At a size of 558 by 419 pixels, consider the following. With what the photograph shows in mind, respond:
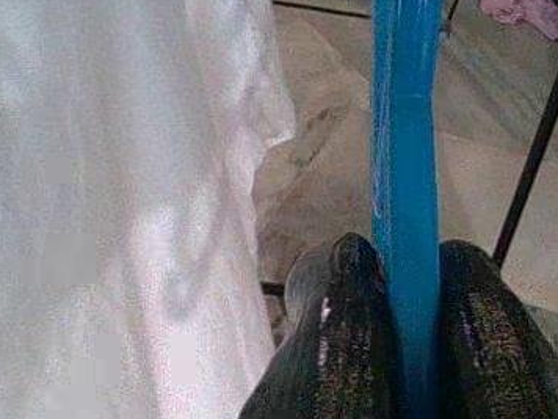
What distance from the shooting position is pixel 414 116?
3.38 inches

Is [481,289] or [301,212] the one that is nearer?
[481,289]

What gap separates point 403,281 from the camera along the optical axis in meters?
0.076

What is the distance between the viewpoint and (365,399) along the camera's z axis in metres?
0.061

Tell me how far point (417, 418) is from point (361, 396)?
0.035 feet

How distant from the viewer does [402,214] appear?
0.080 metres

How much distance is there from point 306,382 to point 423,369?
15mm

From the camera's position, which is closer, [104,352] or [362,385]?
[362,385]

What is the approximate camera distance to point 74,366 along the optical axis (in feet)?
0.964

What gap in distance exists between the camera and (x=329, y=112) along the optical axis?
40.65 inches

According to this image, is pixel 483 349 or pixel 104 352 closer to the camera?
pixel 483 349

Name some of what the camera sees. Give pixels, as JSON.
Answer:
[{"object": "blue hanger", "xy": [409, 69]}]

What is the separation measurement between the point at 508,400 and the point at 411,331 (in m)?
0.015

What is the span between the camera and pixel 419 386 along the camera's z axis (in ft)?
0.226

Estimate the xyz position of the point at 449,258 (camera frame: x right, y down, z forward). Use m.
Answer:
(0.022, 0.006, 0.080)

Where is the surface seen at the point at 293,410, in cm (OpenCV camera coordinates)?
(0.2, 2.0, 6.2)

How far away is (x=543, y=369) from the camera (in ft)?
0.207
